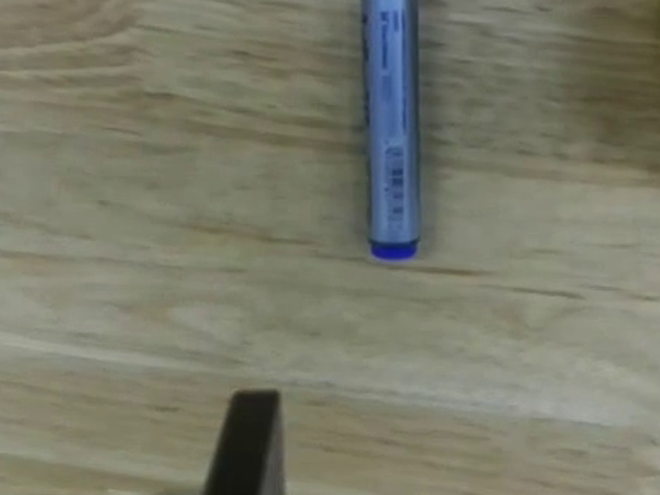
Question: Determine whether point x=160, y=175 is positioned at a distance of less than 200 mm from the camera. Reply YES or NO.
Answer: NO

Question: What's the camera depth reading for point x=470, y=367 (mm)?
Answer: Approx. 386 mm

Question: Tell me the distance from the camera to the marker at pixel x=392, y=88. Report lengths in mm.
Answer: Approx. 337 mm

Question: Less than 460 mm between the lens and point x=54, y=154? Reply YES or NO.
Answer: YES

Question: What's the distance to point x=419, y=103 from the camera position (mm)?
Answer: Approx. 356 mm

Question: does point x=371, y=332 sit further than 900 mm away from the lens
Reply YES or NO.
Answer: NO

Question: Find the distance between point x=119, y=444 and the camera. Report lengths in mm.
Answer: Approx. 399 mm

Question: So how far away from us is point x=171, y=99 in this picture (mm)?
Answer: Approx. 357 mm

